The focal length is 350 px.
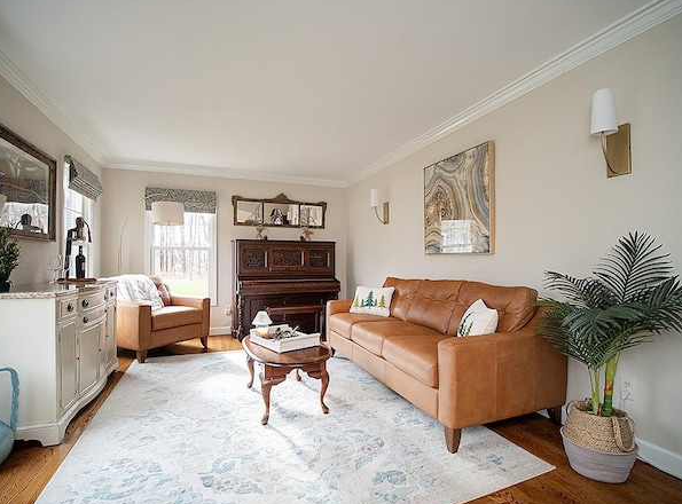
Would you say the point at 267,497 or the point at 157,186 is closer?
the point at 267,497

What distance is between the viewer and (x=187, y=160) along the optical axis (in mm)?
4777

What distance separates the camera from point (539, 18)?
6.59 ft

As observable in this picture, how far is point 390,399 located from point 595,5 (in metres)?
2.82

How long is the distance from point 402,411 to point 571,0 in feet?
8.83

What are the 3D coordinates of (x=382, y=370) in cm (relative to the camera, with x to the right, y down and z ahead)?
(33, 95, 282)

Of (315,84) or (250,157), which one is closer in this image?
(315,84)

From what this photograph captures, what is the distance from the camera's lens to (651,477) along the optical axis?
1.82 meters

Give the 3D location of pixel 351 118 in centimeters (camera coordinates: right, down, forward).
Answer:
(10, -126, 339)

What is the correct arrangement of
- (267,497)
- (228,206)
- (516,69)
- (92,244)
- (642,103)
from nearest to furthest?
(267,497)
(642,103)
(516,69)
(92,244)
(228,206)

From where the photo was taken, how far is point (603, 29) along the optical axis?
2116 mm

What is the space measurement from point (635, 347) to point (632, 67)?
5.31ft

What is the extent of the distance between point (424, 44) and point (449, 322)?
2053mm

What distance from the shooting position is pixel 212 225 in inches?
205

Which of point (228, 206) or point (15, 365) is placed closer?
point (15, 365)

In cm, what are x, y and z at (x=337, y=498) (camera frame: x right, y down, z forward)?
(-2, 116, 164)

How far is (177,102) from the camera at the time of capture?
303 centimetres

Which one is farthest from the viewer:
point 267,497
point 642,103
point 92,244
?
point 92,244

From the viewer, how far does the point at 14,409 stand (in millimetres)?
2001

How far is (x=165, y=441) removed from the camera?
7.06 ft

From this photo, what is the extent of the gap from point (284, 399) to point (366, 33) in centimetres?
262

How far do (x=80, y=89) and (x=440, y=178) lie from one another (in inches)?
126

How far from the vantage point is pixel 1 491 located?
5.48ft
